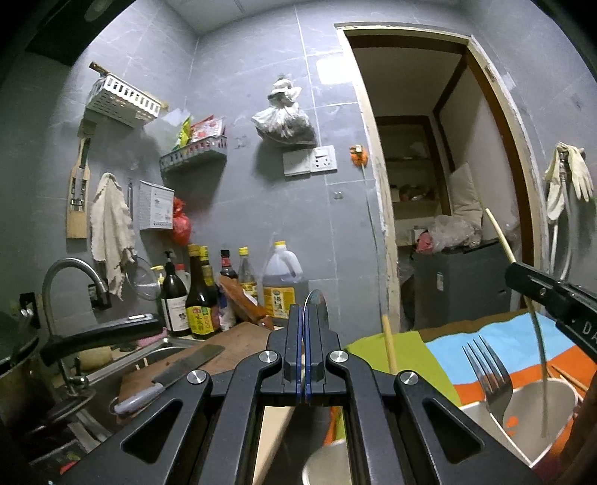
Prompt: Estimate how far from the lens the spot at column 364, row 343 is.
Response: 452 millimetres.

Prompt: Guess how far the spot at column 406, row 301 is from the lens.
Response: 1589 millimetres.

Prompt: Checking: how far is the spot at column 172, row 379 from the spot at column 211, row 84?
Response: 1116 millimetres.

Prompt: What's the length of the vector from the spot at column 183, row 216 to the spot at column 406, row 301?
Response: 1577 millimetres.

Prompt: distance camera the spot at column 211, row 84
Response: 785 millimetres.

Prompt: Camera distance of the spot at column 390, row 213?
Response: 691 millimetres.

